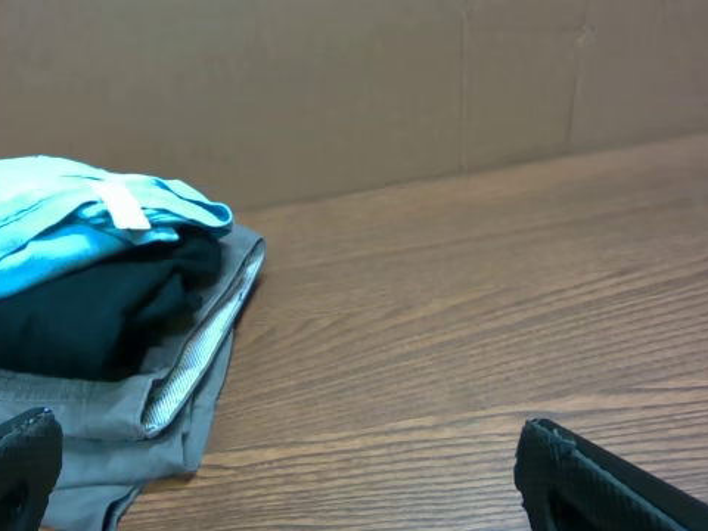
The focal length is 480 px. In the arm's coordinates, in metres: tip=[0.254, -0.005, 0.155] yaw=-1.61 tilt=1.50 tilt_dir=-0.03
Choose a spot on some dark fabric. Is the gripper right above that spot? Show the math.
Dark fabric: at (73, 329)
Spot straight below the gripper: below the image
Gap right in the image ≈ -0.132 m
Gap up in the image ≈ 0.142 m
Image right, in the arm's axes = (cos(yaw), sin(yaw)) = (cos(-1.61), sin(-1.61)) = (-0.039, -0.999)
Image up, in the arm's axes = (-sin(yaw), cos(yaw)) = (0.999, -0.039)
Move = gap right × image right + gap up × image up = -0.132 × (-0.039, -0.999) + 0.142 × (0.999, -0.039) = (0.147, 0.126) m
New position = tip + move = (0.254, -0.005) + (0.147, 0.126) = (0.401, 0.121) m
Length of the move = √(0.147² + 0.126²) = 0.194 m
Lined up (within 0.02 m)? 0.194 ≥ 0.02, so no
